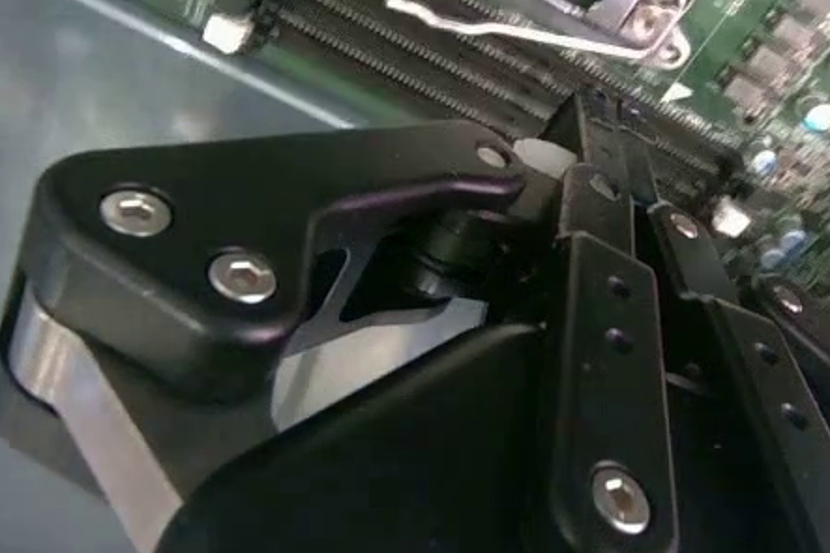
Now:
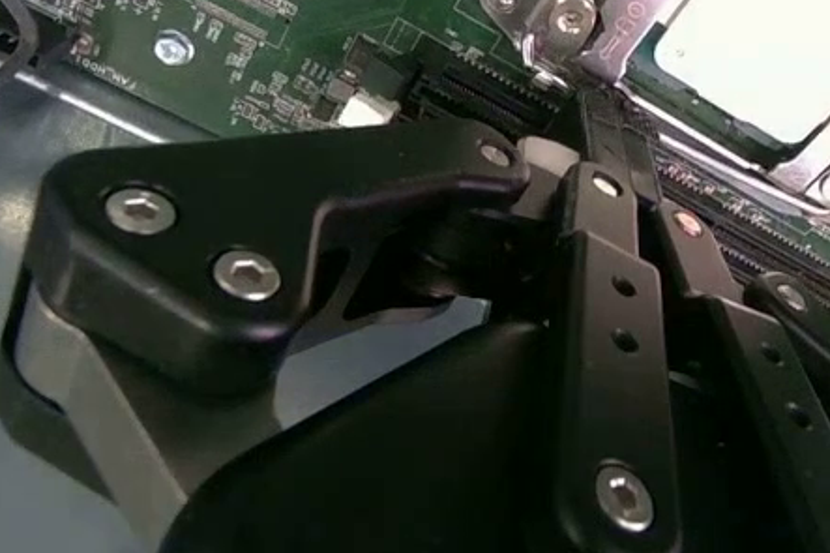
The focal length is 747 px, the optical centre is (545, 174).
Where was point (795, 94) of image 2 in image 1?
out of view
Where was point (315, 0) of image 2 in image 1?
out of view
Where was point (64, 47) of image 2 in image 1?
out of view
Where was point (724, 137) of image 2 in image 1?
out of view
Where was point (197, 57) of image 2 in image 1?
out of view
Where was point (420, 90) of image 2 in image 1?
out of view
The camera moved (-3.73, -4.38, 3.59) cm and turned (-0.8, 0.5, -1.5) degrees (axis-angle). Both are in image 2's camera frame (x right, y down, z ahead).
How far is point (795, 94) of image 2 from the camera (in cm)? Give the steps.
Same point in image 1: out of view, so can't triangulate
Depth ≈ 14.6 cm
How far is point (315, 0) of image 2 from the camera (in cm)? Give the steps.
Same point in image 1: out of view, so can't triangulate
Depth ≈ 14.7 cm
